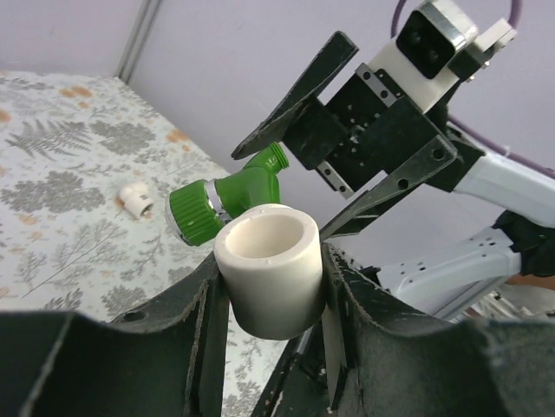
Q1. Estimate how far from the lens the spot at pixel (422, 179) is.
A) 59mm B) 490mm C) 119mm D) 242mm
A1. D

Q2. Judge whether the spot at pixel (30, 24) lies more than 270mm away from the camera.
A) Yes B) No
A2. A

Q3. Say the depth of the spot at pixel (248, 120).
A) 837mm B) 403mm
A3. A

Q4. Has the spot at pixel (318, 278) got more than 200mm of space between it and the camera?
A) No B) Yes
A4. A

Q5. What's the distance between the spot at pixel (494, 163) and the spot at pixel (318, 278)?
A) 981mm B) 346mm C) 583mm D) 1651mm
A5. B

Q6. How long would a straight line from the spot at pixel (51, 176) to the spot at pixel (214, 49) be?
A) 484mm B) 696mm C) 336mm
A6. A

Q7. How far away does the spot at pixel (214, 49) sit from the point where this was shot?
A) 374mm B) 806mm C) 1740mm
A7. B

